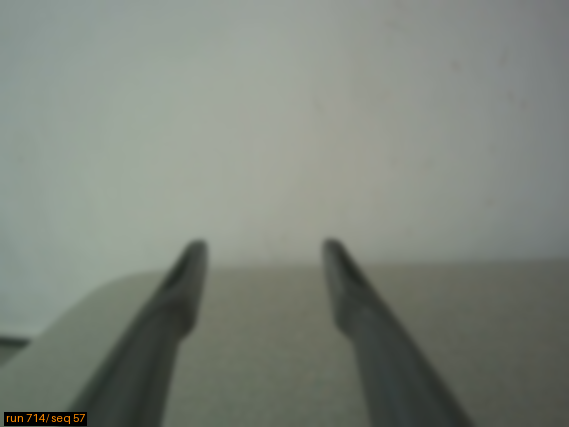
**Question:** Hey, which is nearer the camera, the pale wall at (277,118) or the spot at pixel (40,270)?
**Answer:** The pale wall at (277,118)

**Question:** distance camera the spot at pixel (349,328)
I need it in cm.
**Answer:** 7.8 centimetres

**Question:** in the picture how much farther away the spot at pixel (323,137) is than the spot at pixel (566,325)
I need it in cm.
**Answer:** 21.8 centimetres

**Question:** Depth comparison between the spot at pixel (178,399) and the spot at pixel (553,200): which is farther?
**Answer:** The spot at pixel (553,200)

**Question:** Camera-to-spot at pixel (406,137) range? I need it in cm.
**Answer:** 46.5 centimetres

